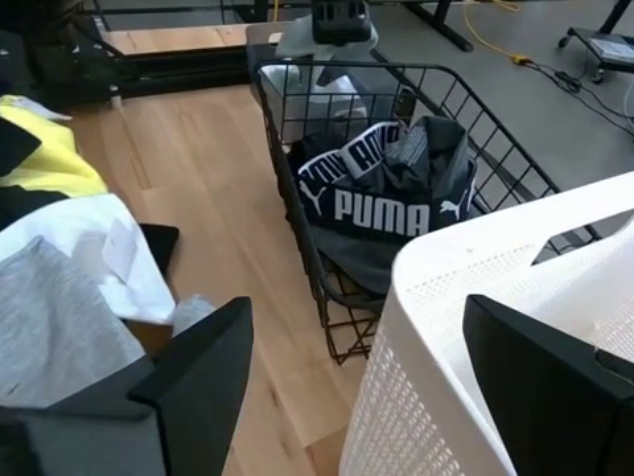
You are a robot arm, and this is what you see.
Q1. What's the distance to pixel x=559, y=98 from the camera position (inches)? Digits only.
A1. 107.1

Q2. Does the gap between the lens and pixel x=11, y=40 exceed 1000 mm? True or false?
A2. False

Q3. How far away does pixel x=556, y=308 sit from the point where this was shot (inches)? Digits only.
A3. 11.2

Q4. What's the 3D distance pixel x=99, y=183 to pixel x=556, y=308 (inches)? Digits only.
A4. 15.4

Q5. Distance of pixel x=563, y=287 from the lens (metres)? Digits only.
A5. 0.260

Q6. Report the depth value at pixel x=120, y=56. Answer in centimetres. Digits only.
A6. 56.0

